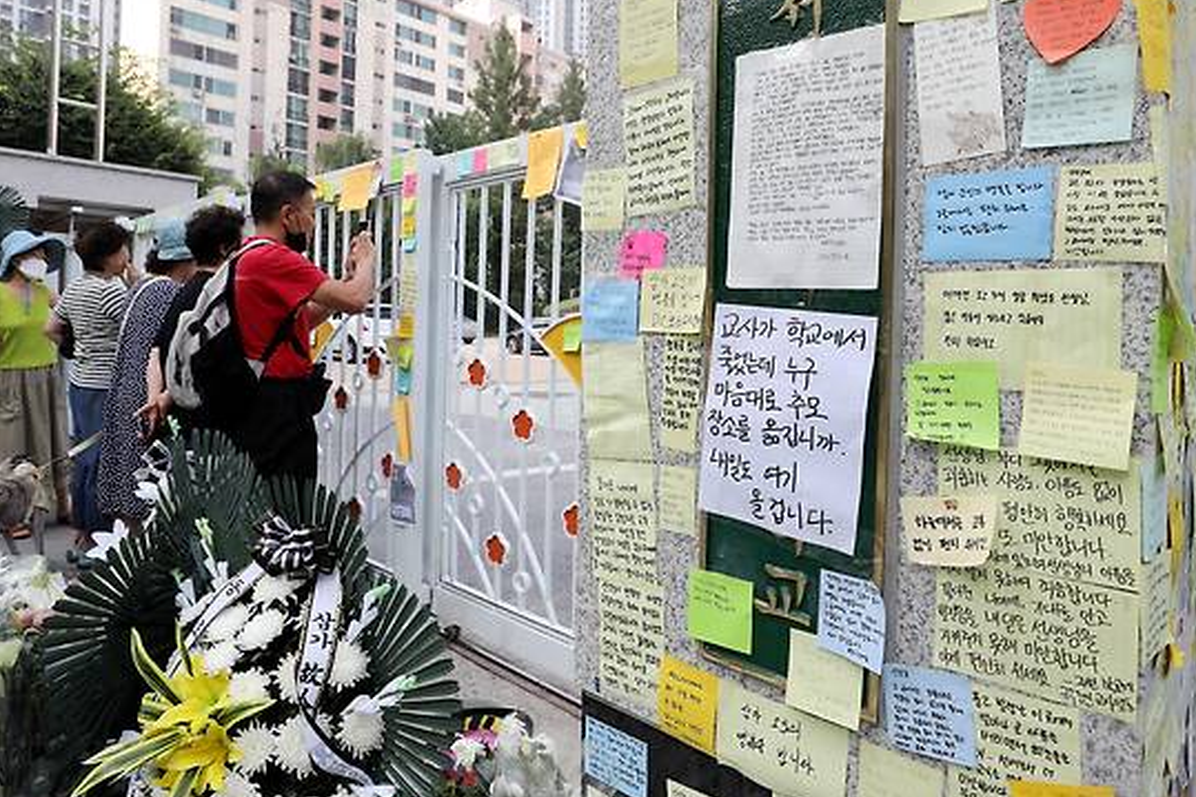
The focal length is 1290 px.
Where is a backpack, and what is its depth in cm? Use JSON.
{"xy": [218, 351], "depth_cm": 315.8}
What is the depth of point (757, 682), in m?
1.473
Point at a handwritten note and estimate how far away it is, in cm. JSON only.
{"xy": [808, 165], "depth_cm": 140.3}
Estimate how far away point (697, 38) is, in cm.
152.9
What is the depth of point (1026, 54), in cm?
123.9
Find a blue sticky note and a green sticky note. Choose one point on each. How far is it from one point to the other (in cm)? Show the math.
Blue sticky note: pixel (988, 216), depth ≈ 126.2 cm
Green sticky note: pixel (953, 402), depth ≈ 128.5 cm
Gap in the image plane ≈ 18.5 cm
Depth gap = 128.5 - 126.2 = 2.3 cm
Straight-line distance = √(gap in the image plane² + depth gap²) = √(18.5² + 2.3²) = 18.6 cm
